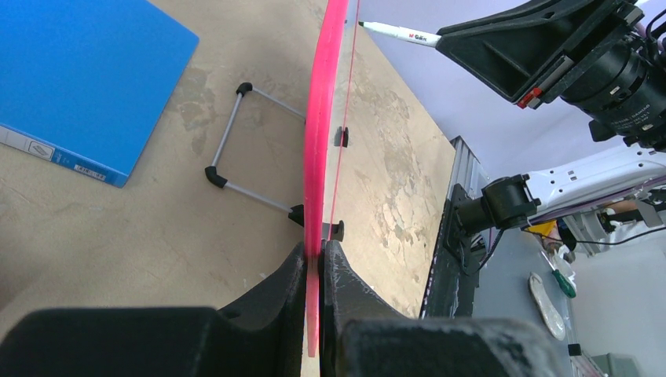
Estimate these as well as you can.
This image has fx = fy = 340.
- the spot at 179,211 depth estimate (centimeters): 30
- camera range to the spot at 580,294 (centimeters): 100
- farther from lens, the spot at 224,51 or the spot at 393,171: spot at 393,171
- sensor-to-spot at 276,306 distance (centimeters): 8
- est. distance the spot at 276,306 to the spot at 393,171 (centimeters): 54
